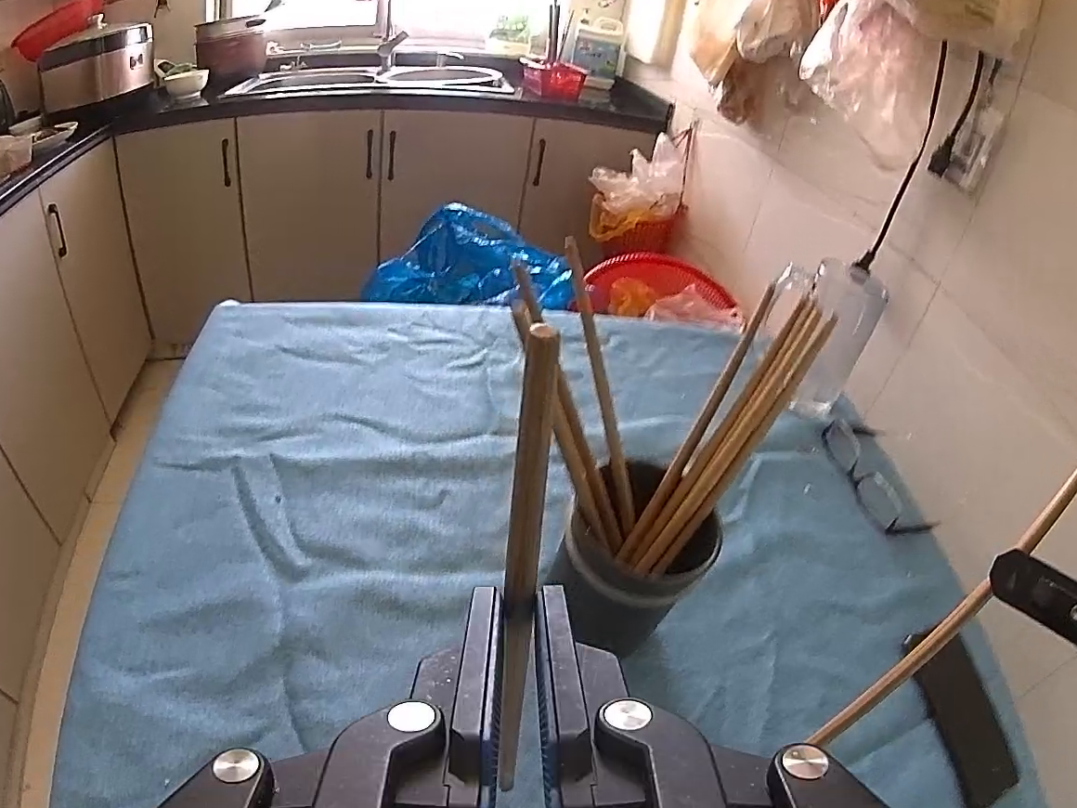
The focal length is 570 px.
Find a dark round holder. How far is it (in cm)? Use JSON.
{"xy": [639, 579], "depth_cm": 26.3}
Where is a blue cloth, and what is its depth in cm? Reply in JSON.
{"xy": [356, 488], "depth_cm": 39.4}
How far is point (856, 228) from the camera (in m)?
0.68
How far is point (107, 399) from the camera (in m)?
1.20
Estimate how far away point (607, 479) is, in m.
0.31
